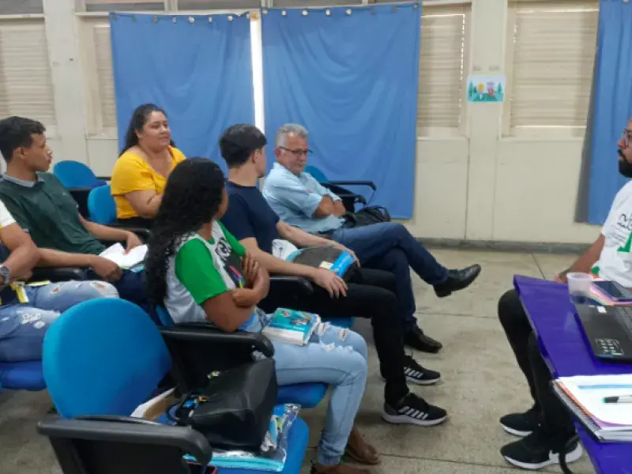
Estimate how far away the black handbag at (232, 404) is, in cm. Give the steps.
Endpoints: (175, 409), (273, 409)
Actual span ≈ 22.1 cm
Span in the image = 273 − 175 = 98 px
Focal length ≈ 550 px
Depth = focal length × actual span ÷ span in the image = 550 × 22.1 ÷ 98 = 124.0 cm
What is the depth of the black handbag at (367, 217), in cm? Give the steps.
Endpoints: (344, 219), (388, 212)
Actual span ≈ 26.9 cm
Span in the image = √((388 − 344)² + (219 − 212)²) = 45 px
Depth = focal length × actual span ÷ span in the image = 550 × 26.9 ÷ 45 = 328.8 cm
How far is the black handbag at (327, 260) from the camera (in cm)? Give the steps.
Endpoints: (299, 249), (355, 268)
Actual span ≈ 24.7 cm
Span in the image = √((355 − 299)² + (268 − 249)²) = 59 px
Depth = focal length × actual span ÷ span in the image = 550 × 24.7 ÷ 59 = 230.3 cm
